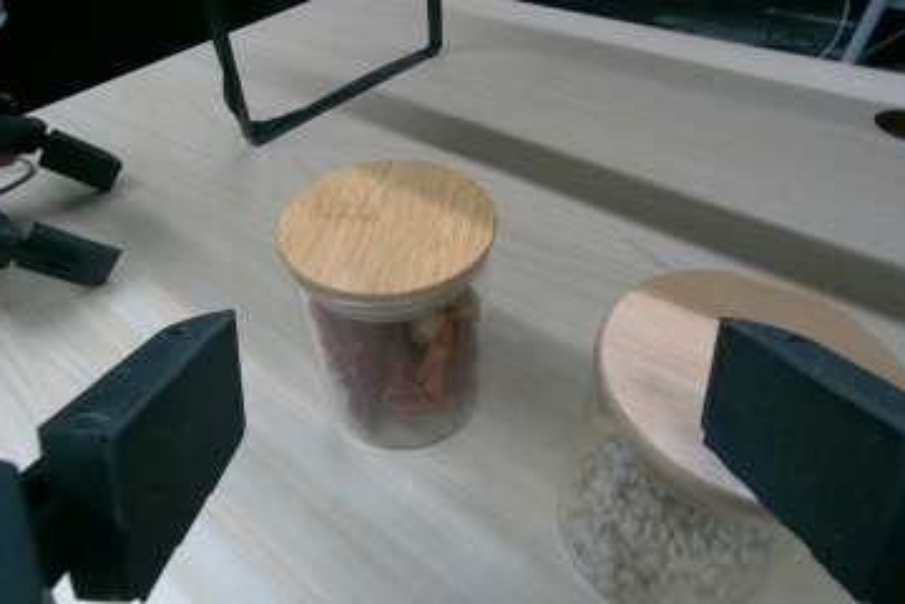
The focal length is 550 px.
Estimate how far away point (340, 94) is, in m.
0.417
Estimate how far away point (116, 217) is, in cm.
32.4
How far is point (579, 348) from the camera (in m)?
0.237
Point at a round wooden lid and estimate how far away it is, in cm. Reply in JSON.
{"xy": [388, 227], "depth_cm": 16.5}
